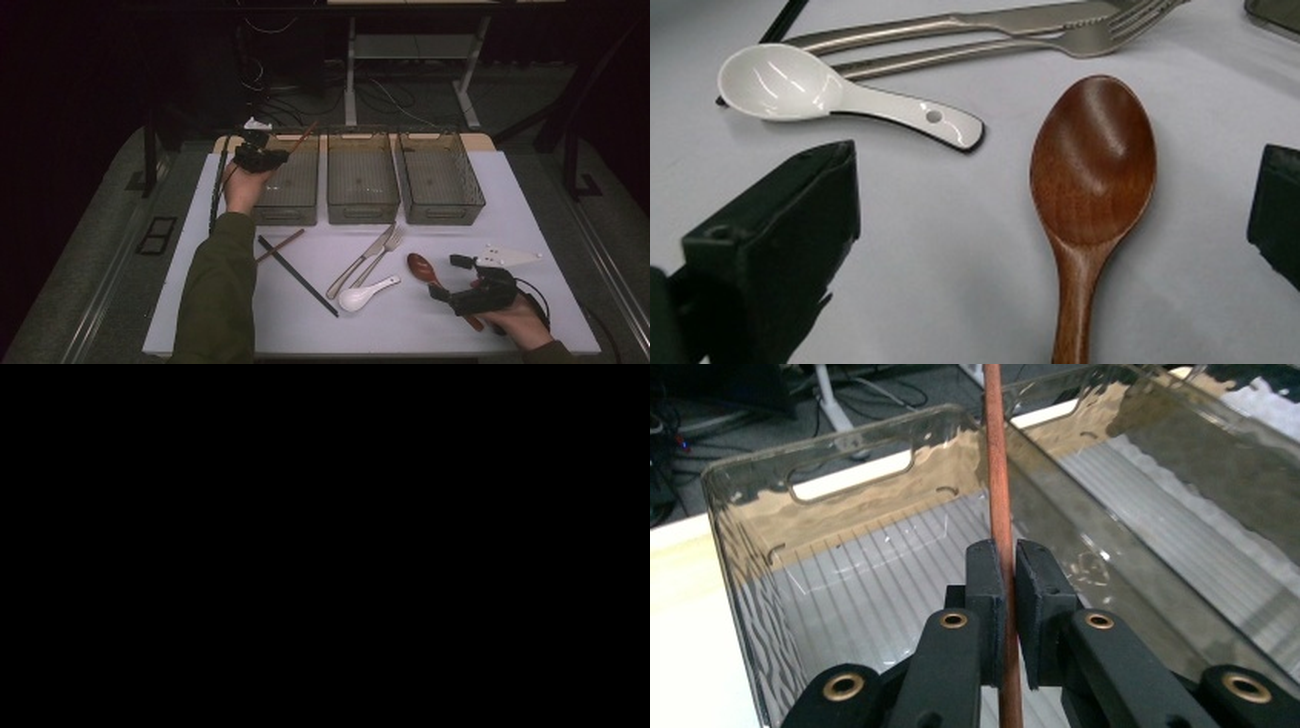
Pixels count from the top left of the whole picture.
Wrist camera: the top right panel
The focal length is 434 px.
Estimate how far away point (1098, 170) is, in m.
0.14
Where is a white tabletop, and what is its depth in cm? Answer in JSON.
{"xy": [1205, 126], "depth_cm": 16.0}
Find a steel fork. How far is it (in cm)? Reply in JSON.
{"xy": [1066, 40], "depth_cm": 20.3}
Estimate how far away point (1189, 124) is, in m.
0.16
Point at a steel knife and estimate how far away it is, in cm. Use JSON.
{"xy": [947, 26], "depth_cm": 22.7}
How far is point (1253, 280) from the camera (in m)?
0.12
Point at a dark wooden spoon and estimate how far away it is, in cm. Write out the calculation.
Position in the image: (1089, 176)
Endpoints: (1040, 219), (1140, 219)
Span in pixels = 1140 − 1040 = 100 px
True span ≈ 3.0 cm
Distance from the camera = focal length × true span ÷ span in pixels = 434 × 3.0 ÷ 100 = 13.0 cm
